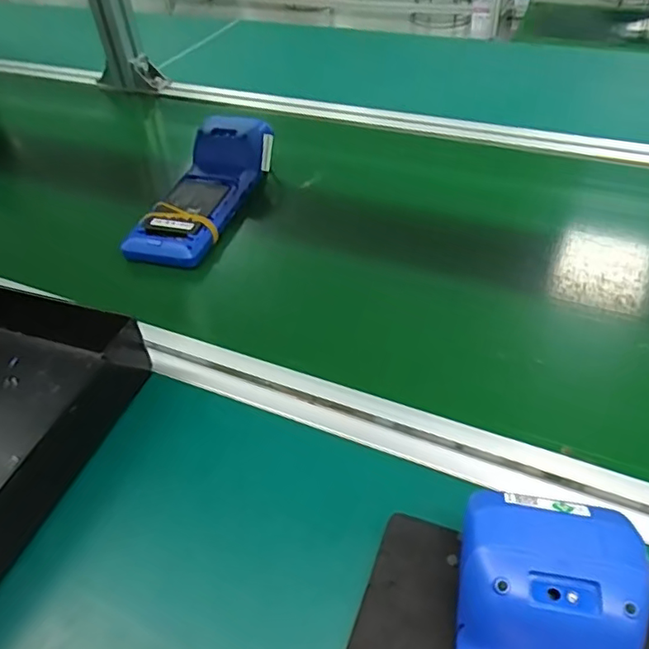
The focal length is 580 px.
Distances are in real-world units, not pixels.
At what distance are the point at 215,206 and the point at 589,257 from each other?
531 millimetres

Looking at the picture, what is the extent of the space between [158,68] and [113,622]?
2.648 ft

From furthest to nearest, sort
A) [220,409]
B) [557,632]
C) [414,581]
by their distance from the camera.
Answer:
[220,409], [414,581], [557,632]

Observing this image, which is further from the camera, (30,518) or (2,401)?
(2,401)

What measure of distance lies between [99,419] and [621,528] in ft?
1.031

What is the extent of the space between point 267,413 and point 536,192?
1.762ft

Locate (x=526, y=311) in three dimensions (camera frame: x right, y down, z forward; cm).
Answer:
(29.2, -1.9, 83.9)

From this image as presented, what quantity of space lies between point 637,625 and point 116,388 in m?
0.324

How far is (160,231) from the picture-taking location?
56.9 centimetres

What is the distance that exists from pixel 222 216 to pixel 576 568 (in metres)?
0.451

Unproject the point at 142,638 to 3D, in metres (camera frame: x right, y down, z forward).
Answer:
(-0.097, 0.167, 0.307)

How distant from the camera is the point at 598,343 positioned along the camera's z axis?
0.855 meters

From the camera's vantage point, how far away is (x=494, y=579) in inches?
10.20

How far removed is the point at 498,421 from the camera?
2.906 feet

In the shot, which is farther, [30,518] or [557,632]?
[30,518]

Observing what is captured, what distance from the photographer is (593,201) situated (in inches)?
30.61

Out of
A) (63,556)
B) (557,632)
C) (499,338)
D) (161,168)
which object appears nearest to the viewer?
(557,632)

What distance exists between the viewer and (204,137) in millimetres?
647

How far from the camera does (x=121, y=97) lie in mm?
866

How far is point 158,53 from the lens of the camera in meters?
0.892

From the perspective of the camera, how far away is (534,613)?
0.250 m

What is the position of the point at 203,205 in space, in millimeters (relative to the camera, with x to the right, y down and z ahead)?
(-123, -121, 589)

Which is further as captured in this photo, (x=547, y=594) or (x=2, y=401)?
(x=2, y=401)
